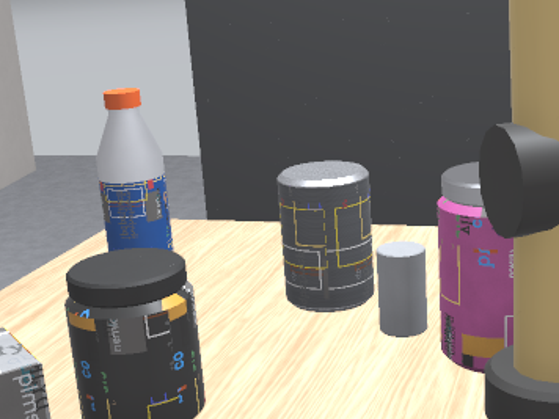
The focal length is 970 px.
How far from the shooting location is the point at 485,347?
2.096ft

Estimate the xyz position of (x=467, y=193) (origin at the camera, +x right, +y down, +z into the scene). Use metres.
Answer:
(0.120, -0.010, 0.621)

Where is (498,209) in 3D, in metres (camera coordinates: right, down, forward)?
(0.124, 0.000, 0.547)

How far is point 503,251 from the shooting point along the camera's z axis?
618mm

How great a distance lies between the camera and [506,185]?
53.2cm

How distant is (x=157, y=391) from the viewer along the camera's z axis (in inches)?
23.06

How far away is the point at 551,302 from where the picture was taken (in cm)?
54.2

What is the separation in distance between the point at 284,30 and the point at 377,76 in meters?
0.133

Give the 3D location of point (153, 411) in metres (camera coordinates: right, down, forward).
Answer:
(-0.077, 0.123, 0.588)

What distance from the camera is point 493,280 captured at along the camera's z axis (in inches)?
24.58

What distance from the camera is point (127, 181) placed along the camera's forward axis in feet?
2.642

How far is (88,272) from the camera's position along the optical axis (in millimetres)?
595

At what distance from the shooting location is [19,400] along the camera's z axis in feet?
1.748
